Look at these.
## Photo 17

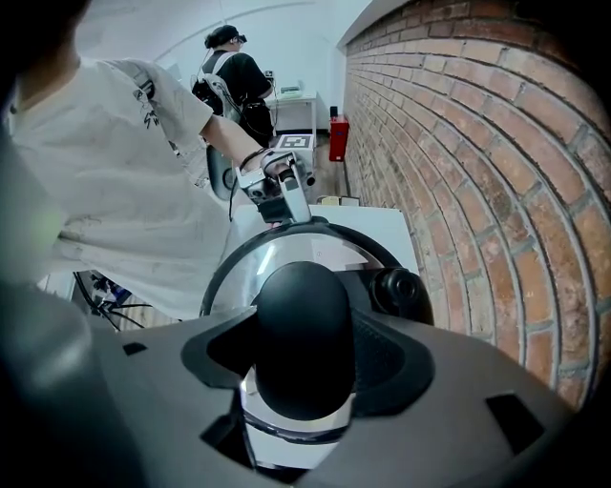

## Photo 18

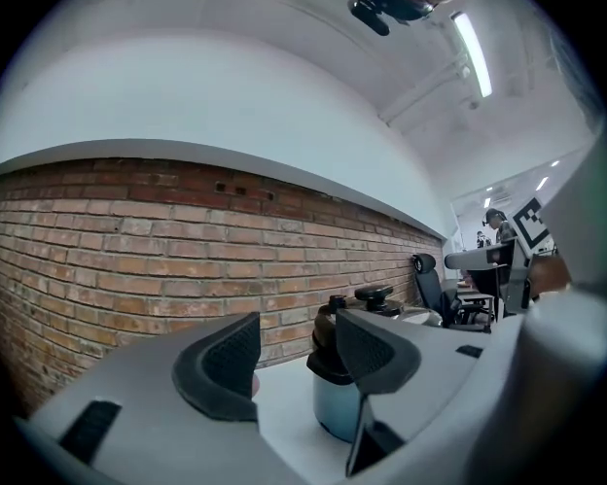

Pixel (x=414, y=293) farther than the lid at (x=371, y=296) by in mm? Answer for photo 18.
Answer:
827 mm.
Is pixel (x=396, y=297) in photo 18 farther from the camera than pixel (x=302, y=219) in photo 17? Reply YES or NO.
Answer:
YES.
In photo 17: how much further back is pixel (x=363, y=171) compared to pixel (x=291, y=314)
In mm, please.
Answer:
861 mm.
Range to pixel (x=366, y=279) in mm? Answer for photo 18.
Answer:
746 mm.
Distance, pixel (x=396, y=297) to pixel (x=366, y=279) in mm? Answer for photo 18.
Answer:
376 mm.
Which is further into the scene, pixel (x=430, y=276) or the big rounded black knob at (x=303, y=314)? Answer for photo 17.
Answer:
Pixel (x=430, y=276).
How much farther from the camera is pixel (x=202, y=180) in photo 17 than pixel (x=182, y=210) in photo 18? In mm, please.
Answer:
1393 mm.
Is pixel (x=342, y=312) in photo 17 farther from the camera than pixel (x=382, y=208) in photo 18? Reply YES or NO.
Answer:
NO.
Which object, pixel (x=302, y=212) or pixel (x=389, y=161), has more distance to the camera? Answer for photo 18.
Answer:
Pixel (x=389, y=161).
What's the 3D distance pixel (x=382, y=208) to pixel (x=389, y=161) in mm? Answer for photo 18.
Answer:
508 mm.
